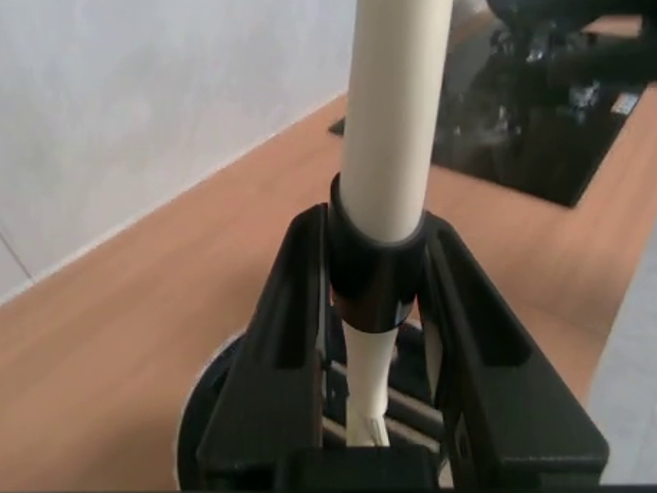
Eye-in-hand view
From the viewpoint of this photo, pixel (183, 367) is 19.1 inches away.
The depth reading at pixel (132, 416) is 17.6 inches.
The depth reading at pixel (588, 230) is 24.9 inches.
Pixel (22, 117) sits 21.4 inches from the camera.
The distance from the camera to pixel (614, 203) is 25.9 inches.
